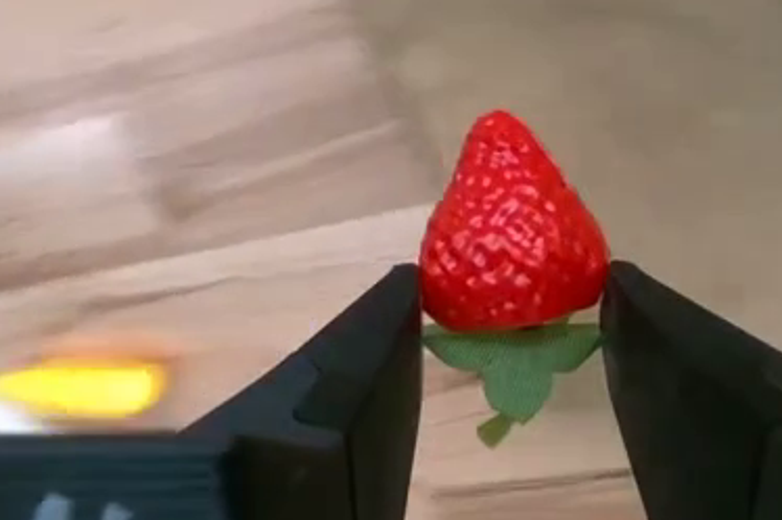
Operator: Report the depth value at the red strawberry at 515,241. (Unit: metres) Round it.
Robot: 0.10 metres
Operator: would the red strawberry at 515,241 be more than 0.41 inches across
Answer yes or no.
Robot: yes
